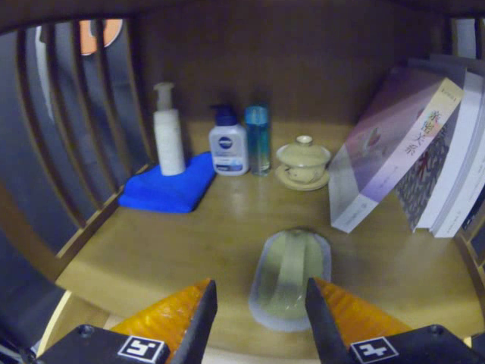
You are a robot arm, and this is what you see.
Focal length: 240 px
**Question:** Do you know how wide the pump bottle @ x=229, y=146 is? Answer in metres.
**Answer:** 0.062

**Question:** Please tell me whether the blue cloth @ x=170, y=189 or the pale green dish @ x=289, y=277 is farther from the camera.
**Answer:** blue cloth

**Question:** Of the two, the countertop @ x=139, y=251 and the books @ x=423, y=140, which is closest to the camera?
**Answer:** books

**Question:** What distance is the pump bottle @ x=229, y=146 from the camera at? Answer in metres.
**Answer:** 0.389

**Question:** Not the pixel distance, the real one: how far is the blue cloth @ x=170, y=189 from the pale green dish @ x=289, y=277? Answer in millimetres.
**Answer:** 250

